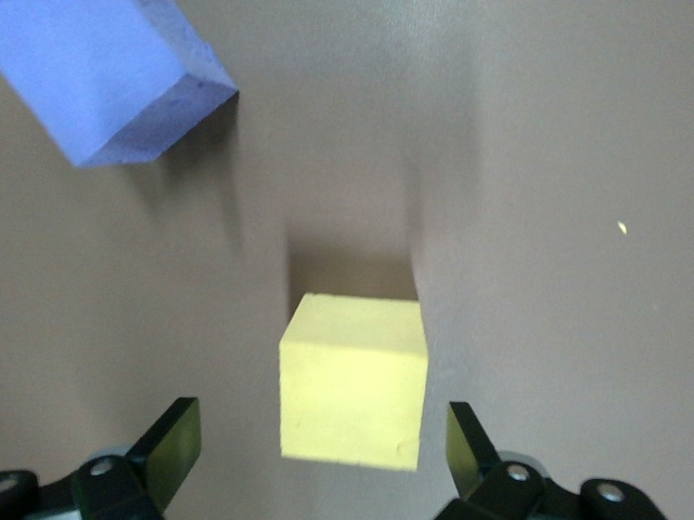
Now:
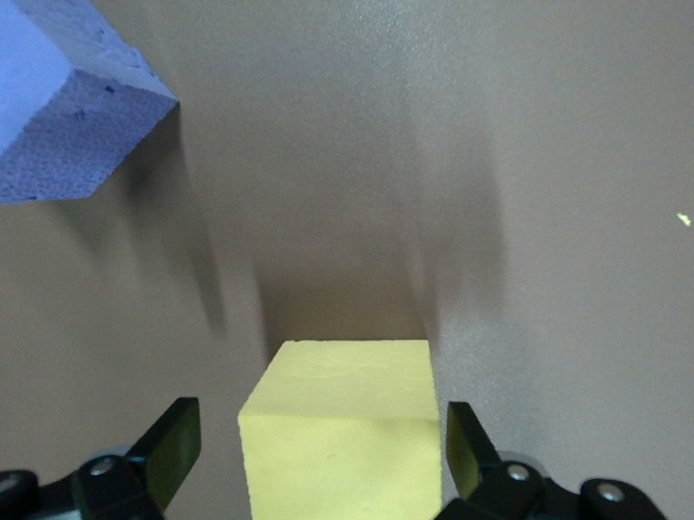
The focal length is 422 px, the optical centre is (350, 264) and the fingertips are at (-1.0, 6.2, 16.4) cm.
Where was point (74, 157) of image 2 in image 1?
[158, 132]
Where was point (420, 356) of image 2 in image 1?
[413, 312]
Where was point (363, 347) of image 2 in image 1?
[369, 302]
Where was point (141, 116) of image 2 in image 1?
[210, 101]
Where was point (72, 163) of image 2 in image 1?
[155, 135]
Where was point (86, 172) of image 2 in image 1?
[160, 142]
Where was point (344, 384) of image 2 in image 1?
[356, 327]
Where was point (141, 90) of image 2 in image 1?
[218, 84]
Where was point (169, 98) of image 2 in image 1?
[233, 87]
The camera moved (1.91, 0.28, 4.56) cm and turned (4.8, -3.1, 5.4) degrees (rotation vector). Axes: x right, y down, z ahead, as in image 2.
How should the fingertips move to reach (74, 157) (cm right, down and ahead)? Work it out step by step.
Same point in image 1: (158, 132)
Lens distortion: small
Corrected for the turn = (158, 132) rotated by (-4.8, 3.1, -5.4) degrees = (179, 189)
Disparity in x = 179 - 74 = 105 px
Pixels from centre = 179 - 350 = -171 px
Depth = (focal length * move right - pixels from centre * move ahead) / disparity = (422 * 1.91 - (-171) * 4.56) / 105 = (806.02 - (-779.76)) / 105 = 1585.78 / 105 = 15.1 cm
Right of the camera = (x - centre x) * depth / focal length = (74 - 350) * 15.1 / 422 = -9.9 cm
Down from the camera = (y - centre y) * depth / focal length = (157 - 264) * 15.1 / 422 = -3.8 cm
Offset = (right, down, depth) - fingertips = (-9.9, -3.8, 15.1) - (-1.0, 6.2, 16.4) = (-8.9, -10.0, -1.3) cm
Would closing now pinch that exact spot? no
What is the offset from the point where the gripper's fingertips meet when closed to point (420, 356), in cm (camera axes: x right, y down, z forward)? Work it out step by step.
Same point in image 1: (413, 312)
Lens distortion: small
Corrected for the turn = (413, 312) rotated by (-4.8, 3.1, -5.4) degrees = (444, 341)
Disparity in x = 444 - 420 = 24 px
Pixels from centre = 444 - 350 = 94 px
Depth = (focal length * move right - pixels from centre * move ahead) / disparity = (422 * 1.91 - 94 * 4.56) / 24 = (806.02 - 428.64) / 24 = 377.38 / 24 = 15.7 cm
Right of the camera = (x - centre x) * depth / focal length = (420 - 350) * 15.7 / 422 = 2.6 cm
Down from the camera = (y - centre y) * depth / focal length = (356 - 264) * 15.7 / 422 = 3.4 cm
Offset = (right, down, depth) - fingertips = (2.6, 3.4, 15.7) - (-1.0, 6.2, 16.4) = (3.6, -2.8, -0.7) cm
Would closing now pinch that exact spot? no
